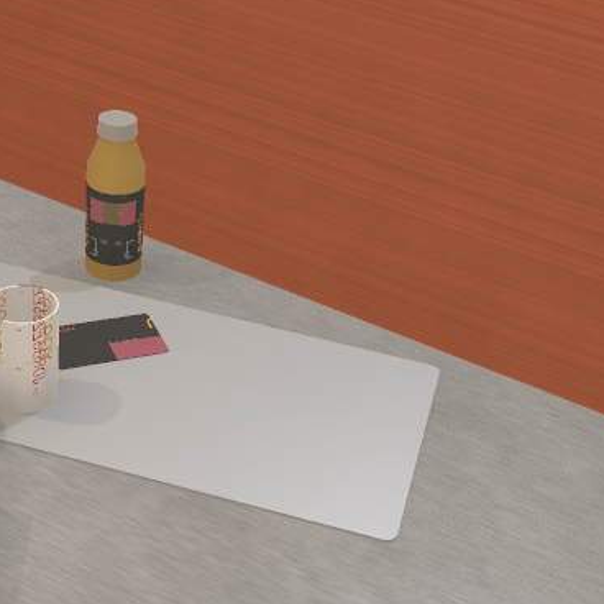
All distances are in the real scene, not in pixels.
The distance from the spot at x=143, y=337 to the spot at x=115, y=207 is 4 inches.
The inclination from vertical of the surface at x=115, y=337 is 90 degrees.
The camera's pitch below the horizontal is 32 degrees.
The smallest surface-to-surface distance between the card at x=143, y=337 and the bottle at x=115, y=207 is 2 inches.
